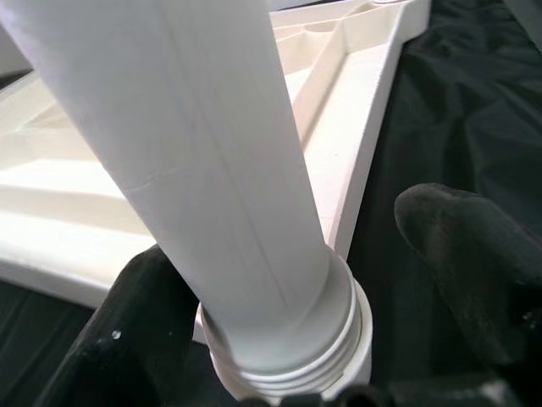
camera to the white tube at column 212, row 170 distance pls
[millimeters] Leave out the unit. 58
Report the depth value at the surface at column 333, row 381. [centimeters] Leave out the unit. 7.6
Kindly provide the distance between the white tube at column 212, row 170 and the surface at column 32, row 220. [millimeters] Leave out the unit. 214
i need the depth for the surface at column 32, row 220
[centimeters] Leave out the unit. 21.6
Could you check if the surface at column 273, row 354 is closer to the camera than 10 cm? Yes
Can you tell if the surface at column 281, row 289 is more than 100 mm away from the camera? No
